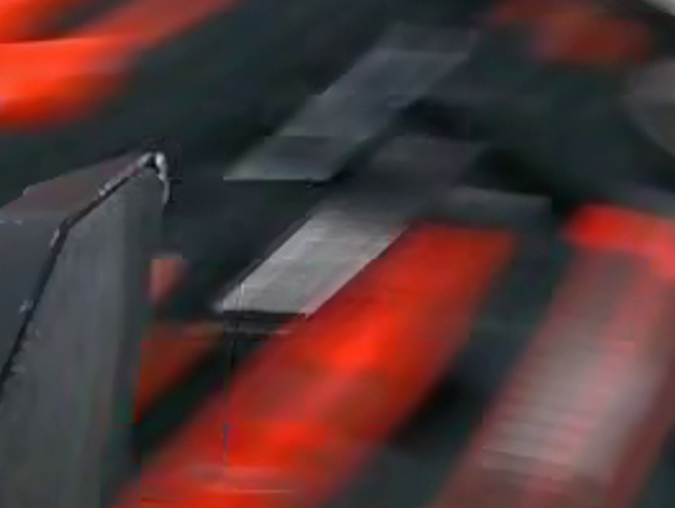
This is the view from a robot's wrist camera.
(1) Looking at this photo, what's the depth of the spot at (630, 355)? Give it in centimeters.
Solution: 22.5 centimeters
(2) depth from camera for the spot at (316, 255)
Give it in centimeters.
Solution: 22.5 centimeters
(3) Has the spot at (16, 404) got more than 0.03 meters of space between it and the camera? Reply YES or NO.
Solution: YES
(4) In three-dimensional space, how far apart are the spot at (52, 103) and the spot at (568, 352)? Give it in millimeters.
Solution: 126 millimeters
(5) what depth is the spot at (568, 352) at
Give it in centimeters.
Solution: 22.3 centimeters
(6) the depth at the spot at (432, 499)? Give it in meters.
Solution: 0.197 meters
